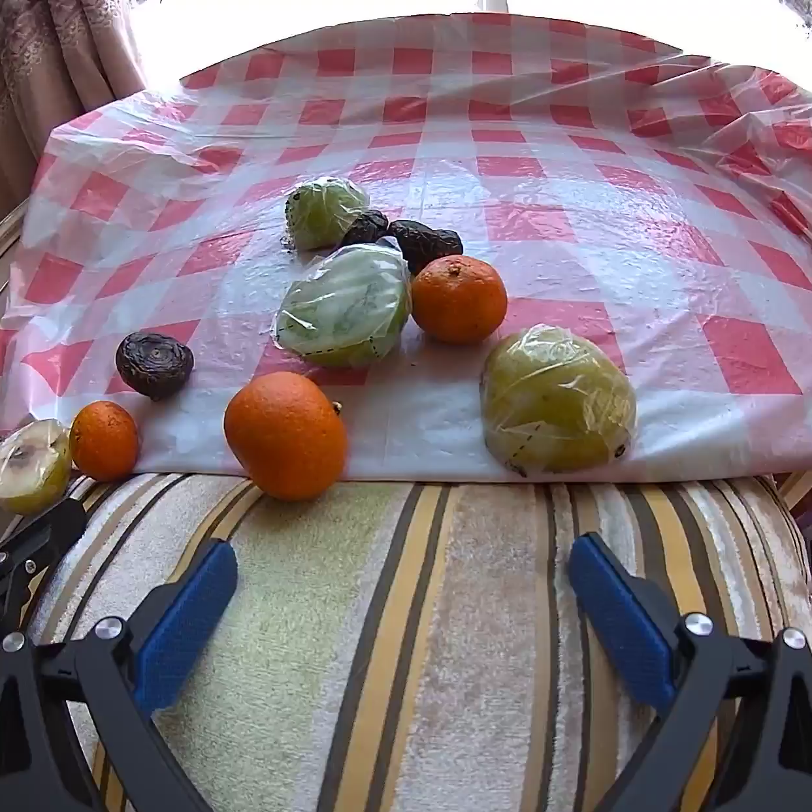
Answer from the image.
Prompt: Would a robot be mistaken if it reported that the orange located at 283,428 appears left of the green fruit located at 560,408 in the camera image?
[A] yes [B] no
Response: B

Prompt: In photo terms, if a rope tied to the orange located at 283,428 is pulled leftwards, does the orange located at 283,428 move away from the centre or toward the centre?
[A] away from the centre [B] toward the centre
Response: A

